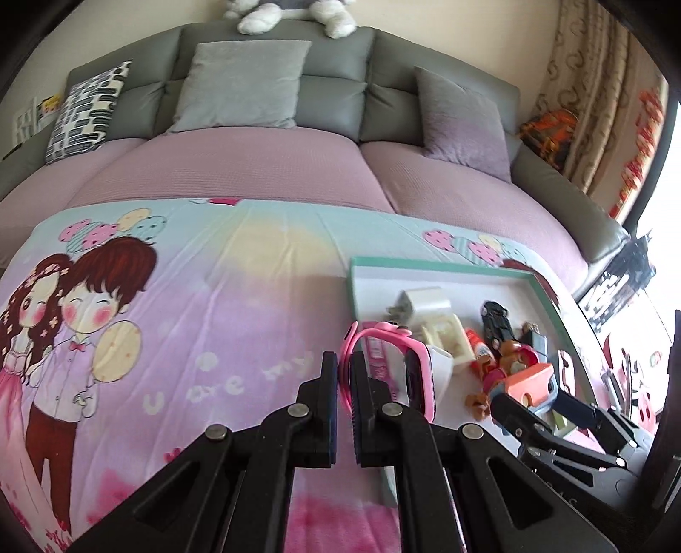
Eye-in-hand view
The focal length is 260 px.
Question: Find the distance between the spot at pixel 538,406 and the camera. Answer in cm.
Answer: Approx. 13.8cm.

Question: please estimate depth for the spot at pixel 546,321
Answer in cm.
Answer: Approx. 28.7cm.

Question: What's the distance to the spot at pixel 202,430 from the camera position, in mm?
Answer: Approx. 154mm.

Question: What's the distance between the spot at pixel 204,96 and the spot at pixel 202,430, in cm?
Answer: Approx. 83.1cm.

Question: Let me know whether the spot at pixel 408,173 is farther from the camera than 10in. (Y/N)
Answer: Y.

